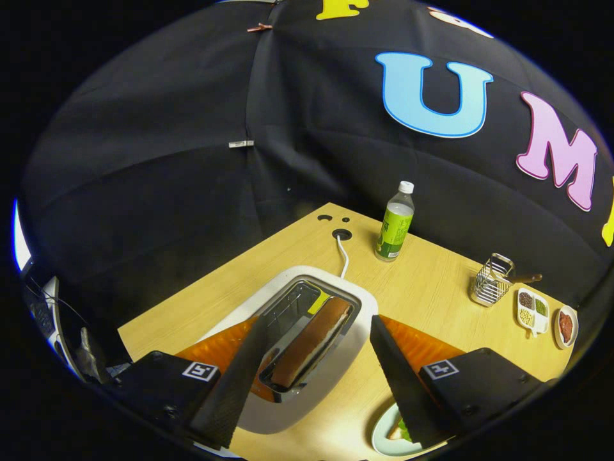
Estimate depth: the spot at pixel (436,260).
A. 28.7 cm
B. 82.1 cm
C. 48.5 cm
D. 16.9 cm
C
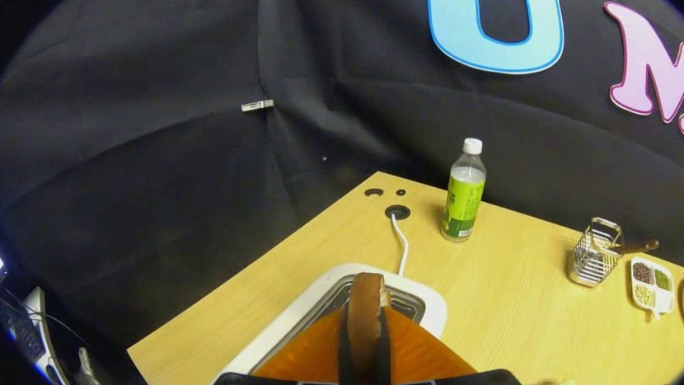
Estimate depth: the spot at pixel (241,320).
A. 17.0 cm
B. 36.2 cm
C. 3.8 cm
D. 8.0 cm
B
